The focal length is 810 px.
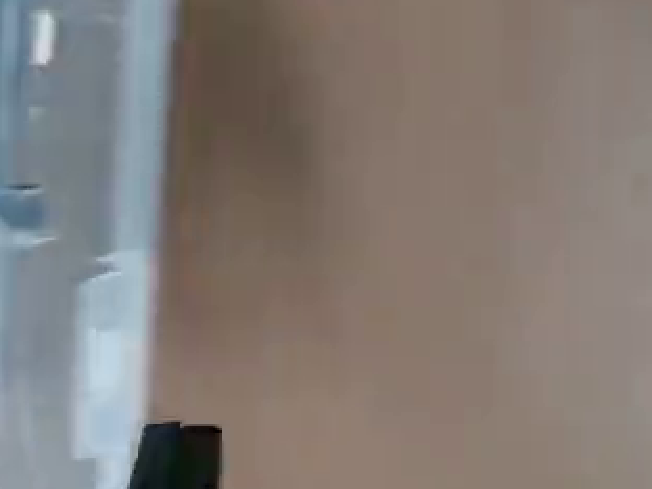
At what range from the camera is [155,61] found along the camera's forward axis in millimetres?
286

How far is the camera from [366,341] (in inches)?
13.53

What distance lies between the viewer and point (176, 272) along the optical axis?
1.162ft

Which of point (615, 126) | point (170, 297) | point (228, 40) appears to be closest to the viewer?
point (615, 126)

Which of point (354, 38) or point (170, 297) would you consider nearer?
point (354, 38)

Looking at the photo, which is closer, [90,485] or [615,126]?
[615,126]

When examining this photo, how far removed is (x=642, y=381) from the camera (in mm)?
324

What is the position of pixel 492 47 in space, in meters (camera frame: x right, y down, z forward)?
(0.063, -0.076, 0.313)

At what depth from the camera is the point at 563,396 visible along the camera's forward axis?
332mm

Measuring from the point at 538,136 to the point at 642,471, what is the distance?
13.3 centimetres

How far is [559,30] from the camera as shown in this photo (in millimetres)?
308

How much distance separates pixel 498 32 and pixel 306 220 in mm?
106

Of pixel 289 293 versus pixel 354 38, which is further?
pixel 289 293

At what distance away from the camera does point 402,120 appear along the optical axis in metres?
0.325

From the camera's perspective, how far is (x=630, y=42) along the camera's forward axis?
305 mm

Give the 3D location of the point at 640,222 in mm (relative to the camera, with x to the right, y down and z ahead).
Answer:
(116, -9, 315)

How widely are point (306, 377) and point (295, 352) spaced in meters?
0.011

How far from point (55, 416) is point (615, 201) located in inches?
9.41

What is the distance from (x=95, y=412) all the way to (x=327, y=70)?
174mm

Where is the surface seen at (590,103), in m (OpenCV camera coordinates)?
(0.098, -0.053, 0.311)

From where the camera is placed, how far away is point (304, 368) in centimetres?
35.1

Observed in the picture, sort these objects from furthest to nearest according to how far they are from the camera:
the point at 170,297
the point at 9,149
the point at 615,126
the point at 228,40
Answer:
the point at 170,297 > the point at 228,40 > the point at 615,126 > the point at 9,149

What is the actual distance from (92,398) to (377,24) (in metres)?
0.195
